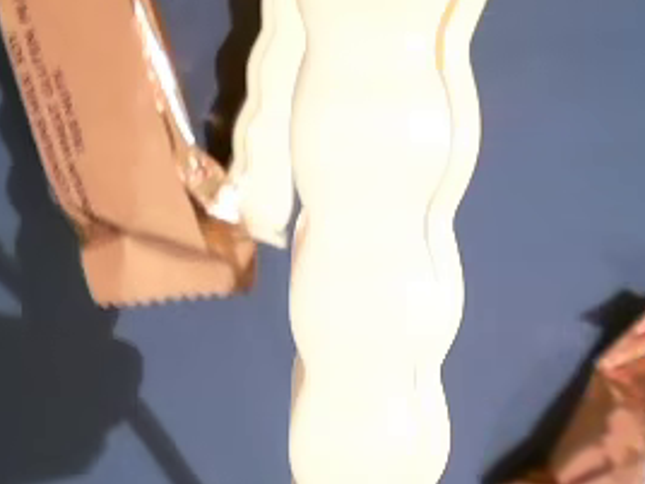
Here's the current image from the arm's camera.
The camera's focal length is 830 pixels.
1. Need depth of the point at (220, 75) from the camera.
0.173 m
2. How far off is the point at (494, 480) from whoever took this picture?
0.192 m
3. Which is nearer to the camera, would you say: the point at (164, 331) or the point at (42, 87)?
the point at (42, 87)
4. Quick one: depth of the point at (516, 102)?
0.186 m
